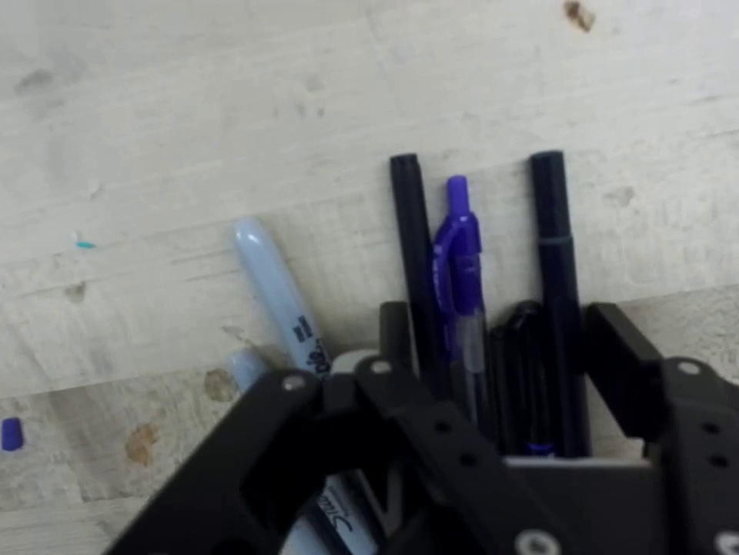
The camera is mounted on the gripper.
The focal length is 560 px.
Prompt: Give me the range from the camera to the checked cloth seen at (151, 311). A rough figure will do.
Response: Not in this picture.

Prompt: the depth at the point at (330, 214)? A rough figure will do.
Response: 17 centimetres.

Prompt: Estimate how far the point at (516, 184) lies from the black pen seen at (412, 232) in the physical scene. A rough figure will do.
Response: 3 centimetres.

Prompt: Where in the image do you see a long dark pen, and how far from the camera (in cm)?
Response: (553, 232), 15 centimetres

Prompt: How far do you reckon the grey marker seen at (278, 286) is from the point at (213, 520)? A rough figure will do.
Response: 9 centimetres.

